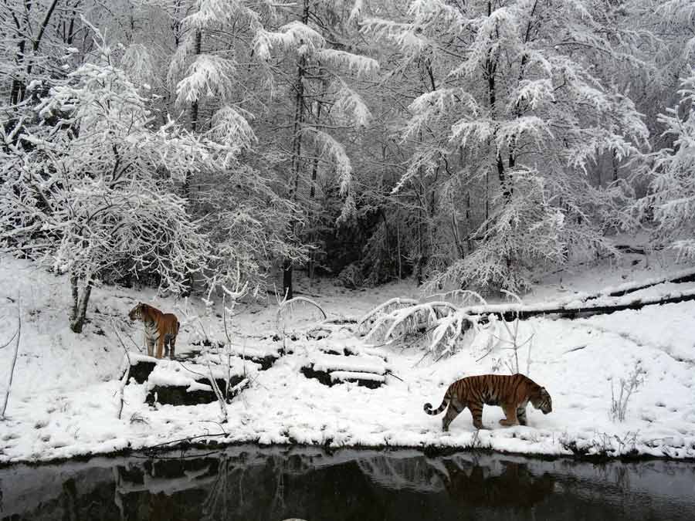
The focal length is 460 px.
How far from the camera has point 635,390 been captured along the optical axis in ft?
23.4

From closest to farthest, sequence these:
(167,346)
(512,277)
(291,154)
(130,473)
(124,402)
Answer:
(130,473), (124,402), (167,346), (512,277), (291,154)

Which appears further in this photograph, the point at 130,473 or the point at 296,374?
the point at 296,374

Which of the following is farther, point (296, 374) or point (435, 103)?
point (435, 103)

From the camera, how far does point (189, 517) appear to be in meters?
4.90

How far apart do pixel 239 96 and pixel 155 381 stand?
31.0ft

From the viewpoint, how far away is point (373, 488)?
5504mm

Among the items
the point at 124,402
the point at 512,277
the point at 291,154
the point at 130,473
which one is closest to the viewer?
the point at 130,473

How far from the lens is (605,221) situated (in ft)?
40.8

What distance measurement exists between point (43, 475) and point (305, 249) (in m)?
8.99

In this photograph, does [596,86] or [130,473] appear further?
[596,86]

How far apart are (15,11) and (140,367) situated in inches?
367

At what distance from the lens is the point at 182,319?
40.0 ft

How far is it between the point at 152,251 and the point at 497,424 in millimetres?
7245

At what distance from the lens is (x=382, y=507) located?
5074 mm

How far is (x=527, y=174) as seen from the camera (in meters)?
11.0

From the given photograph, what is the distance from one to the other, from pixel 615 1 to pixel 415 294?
1160cm

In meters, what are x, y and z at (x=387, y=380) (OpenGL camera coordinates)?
(0.78, -2.35, -9.02)

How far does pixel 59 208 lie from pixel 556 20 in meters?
12.5

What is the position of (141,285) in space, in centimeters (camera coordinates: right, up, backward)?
(-587, -70, -1315)

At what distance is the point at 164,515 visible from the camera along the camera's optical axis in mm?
4898

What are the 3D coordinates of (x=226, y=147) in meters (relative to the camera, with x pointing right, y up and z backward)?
(-2.31, 2.17, -8.81)

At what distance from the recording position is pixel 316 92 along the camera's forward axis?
1563cm
